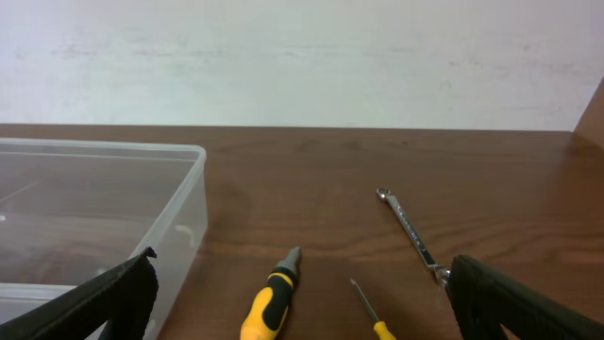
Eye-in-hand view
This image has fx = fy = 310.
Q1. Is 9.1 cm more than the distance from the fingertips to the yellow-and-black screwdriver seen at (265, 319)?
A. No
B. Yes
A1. A.

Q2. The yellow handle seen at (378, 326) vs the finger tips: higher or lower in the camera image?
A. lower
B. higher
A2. A.

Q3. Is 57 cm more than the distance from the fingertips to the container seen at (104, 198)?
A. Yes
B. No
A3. A.

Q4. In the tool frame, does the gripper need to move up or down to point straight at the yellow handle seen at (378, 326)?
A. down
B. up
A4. A.

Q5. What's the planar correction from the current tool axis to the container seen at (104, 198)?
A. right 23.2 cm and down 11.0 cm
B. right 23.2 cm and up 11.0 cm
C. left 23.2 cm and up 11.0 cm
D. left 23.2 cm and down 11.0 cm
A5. D.

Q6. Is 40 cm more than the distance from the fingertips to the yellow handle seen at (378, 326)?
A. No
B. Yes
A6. B.

